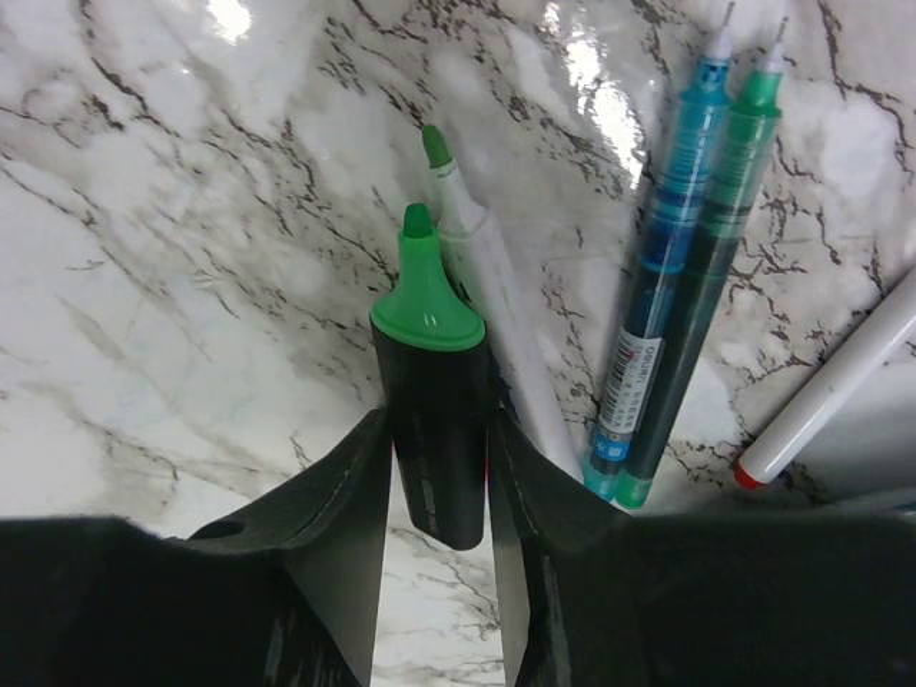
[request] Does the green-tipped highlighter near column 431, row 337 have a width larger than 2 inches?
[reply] no
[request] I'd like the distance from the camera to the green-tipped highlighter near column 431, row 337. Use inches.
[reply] 4.5 inches
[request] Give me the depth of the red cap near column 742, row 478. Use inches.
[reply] 6.2 inches
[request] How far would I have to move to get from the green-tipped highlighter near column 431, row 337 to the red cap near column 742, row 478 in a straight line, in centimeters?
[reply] 10.3 centimeters
